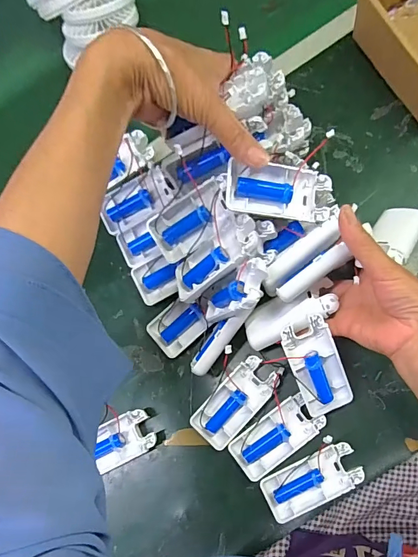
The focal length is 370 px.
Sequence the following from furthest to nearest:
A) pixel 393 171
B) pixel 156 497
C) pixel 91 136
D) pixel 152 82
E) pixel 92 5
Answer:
1. pixel 92 5
2. pixel 393 171
3. pixel 156 497
4. pixel 152 82
5. pixel 91 136

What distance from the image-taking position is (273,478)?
32.3 cm

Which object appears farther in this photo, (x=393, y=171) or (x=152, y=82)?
(x=393, y=171)

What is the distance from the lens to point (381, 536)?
0.45 m

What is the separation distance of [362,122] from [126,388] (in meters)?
0.38

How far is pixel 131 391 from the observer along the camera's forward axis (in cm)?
39.7

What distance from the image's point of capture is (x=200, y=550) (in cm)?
33.0

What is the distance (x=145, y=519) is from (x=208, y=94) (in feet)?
1.26

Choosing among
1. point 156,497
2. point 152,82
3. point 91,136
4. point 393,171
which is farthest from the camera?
point 393,171

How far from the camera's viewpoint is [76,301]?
25.5 centimetres

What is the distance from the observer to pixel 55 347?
23.2 cm

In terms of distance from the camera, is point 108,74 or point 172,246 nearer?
point 108,74

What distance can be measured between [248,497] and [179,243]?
0.864 feet

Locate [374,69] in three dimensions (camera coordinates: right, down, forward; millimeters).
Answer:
(181, -214, 434)

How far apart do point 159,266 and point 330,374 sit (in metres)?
0.21

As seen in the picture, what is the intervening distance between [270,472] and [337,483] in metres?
0.07

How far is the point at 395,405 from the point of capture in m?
0.32

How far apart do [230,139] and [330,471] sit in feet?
1.00

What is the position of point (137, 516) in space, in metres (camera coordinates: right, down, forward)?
(-0.075, 0.245, 0.354)

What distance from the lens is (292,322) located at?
34.0 cm

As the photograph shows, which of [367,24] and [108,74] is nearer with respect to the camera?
[108,74]

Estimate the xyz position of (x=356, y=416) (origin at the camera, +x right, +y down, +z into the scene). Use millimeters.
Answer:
(145, 137, 330)

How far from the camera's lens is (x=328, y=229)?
1.048ft
